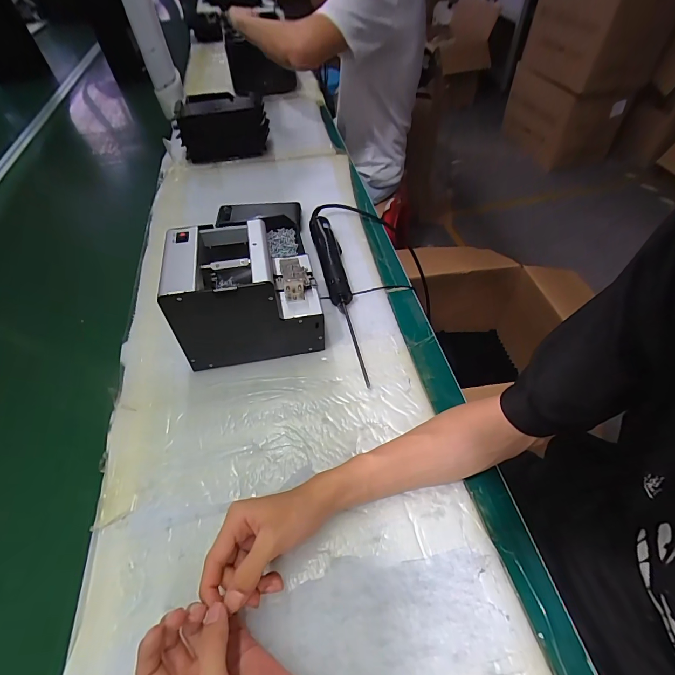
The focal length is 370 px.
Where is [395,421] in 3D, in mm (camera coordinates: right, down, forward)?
(71, 102, 450)

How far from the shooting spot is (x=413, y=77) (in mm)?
1045

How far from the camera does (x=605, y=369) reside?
30.5 centimetres

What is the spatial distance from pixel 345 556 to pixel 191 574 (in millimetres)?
147

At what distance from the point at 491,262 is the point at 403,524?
91.9cm

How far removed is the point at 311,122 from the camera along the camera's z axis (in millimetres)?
969

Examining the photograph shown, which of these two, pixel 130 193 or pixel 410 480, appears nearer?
pixel 410 480

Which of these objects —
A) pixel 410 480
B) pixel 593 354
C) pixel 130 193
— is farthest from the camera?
pixel 130 193

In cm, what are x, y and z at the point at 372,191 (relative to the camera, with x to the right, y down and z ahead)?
(11.6, -48.8, 123.8)

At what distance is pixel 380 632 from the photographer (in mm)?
322

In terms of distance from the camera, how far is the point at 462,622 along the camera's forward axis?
32.5cm

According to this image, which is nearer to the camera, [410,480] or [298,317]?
[410,480]

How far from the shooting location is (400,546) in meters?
0.365

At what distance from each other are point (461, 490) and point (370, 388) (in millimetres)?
156

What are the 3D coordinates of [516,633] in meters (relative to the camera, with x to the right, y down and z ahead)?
(0.154, 0.255, 0.319)

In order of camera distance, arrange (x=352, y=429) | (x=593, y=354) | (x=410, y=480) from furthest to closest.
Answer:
(x=352, y=429)
(x=410, y=480)
(x=593, y=354)

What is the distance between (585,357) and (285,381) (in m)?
0.331

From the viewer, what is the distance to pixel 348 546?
363 mm

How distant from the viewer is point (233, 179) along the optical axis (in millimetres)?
848

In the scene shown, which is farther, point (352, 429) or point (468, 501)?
point (352, 429)

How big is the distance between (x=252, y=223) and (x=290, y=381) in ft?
0.691

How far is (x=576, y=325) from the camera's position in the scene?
343mm

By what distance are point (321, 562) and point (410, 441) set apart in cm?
14.3
